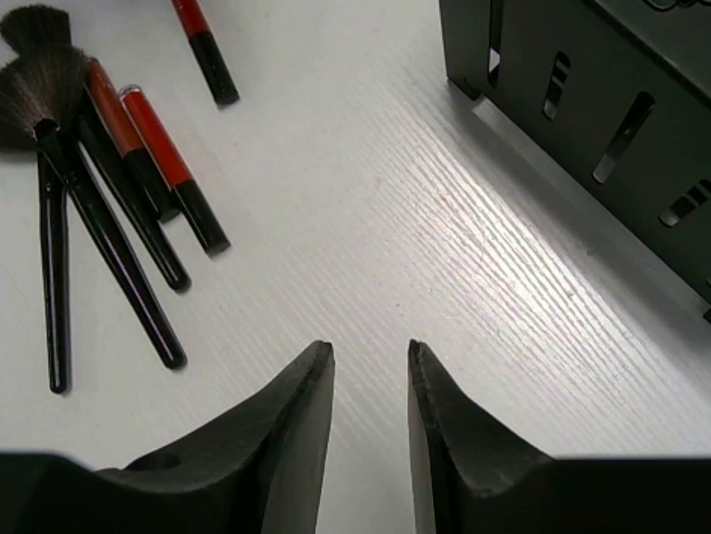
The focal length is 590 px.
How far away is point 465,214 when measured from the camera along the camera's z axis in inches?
11.26

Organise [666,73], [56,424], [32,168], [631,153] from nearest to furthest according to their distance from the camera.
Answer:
[666,73], [631,153], [56,424], [32,168]

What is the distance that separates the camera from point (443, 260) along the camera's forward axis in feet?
0.933

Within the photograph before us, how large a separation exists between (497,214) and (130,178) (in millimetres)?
190

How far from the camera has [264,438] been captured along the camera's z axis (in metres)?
0.087

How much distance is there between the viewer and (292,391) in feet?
0.357

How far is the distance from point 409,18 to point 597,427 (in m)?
0.223

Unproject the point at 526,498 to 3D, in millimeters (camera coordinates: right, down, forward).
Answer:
(12, 16, 39)

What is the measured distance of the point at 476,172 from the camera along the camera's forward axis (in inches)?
11.37

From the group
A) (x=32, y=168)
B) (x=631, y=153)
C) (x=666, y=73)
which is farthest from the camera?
(x=32, y=168)

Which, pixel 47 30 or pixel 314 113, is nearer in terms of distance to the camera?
pixel 314 113

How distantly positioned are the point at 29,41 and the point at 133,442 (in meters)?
0.226

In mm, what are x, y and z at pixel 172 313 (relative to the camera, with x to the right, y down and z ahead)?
(-93, 24, 308)

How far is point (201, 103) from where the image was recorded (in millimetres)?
326

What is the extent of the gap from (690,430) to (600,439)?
0.039 metres

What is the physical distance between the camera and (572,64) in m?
0.191

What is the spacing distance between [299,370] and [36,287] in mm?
258

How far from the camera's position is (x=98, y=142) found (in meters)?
0.321

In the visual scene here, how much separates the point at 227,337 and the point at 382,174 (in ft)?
0.370

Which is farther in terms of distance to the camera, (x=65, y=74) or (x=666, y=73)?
(x=65, y=74)

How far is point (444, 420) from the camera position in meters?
0.094

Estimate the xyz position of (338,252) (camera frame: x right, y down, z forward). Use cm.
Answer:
(-0.8, -0.7, 29.6)
